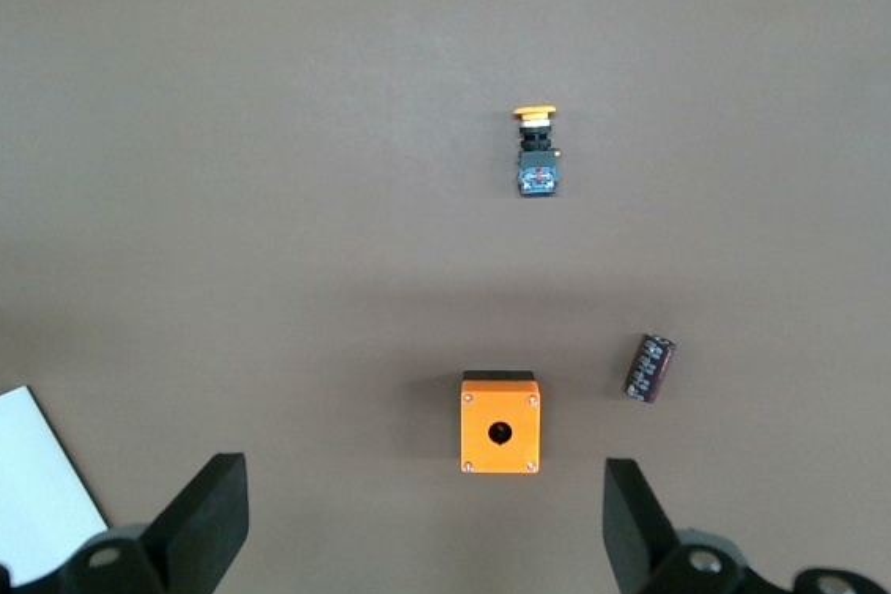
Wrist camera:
- the orange box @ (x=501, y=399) left/right of gripper: Right
- end effector approach offset of the orange box: 37.7 cm
